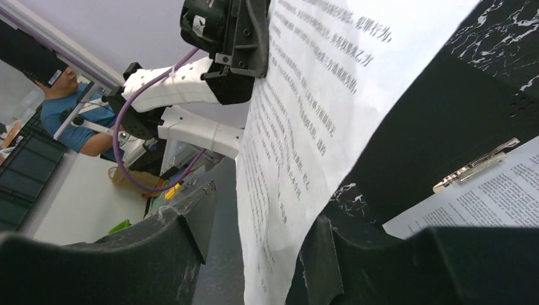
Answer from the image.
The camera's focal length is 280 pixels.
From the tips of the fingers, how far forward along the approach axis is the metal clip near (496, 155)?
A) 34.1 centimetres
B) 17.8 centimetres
B
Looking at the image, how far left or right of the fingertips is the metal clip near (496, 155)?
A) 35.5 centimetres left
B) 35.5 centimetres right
B
